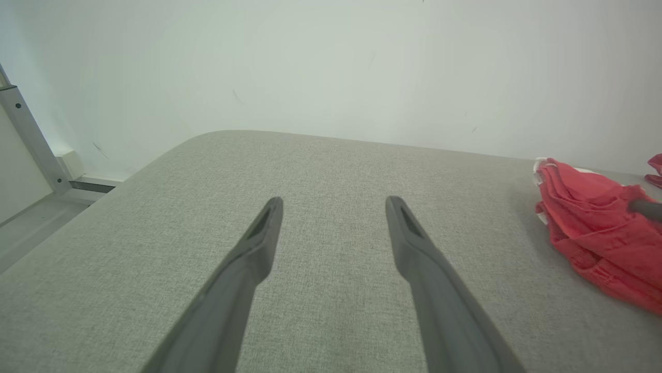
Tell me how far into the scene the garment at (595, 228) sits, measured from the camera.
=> approximately 21.4 centimeters
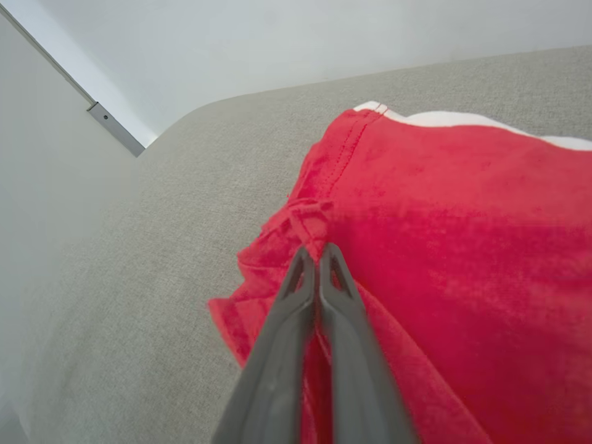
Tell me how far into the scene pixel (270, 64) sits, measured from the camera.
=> approximately 59.5 centimeters
